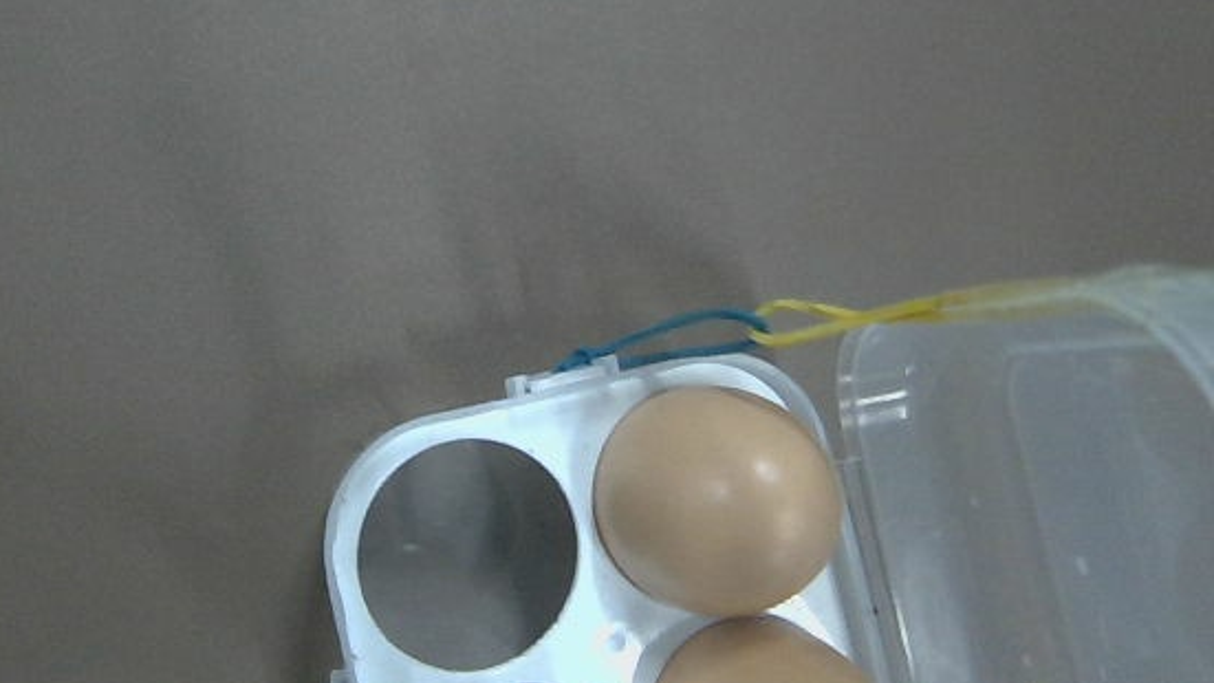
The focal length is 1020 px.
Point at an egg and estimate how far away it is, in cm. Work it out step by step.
Position in the image: (717, 499)
Opposite edges: (600, 462), (837, 541)
Size in pixels = √((837 - 600)² + (541 - 462)²) = 250 px
Real size ≈ 4.5 cm
Distance = focal length × real size / size in pixels = 1020 × 4.5 / 250 = 18.4 cm
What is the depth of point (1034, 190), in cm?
27.2
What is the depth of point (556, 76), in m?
0.243
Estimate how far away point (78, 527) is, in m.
0.204
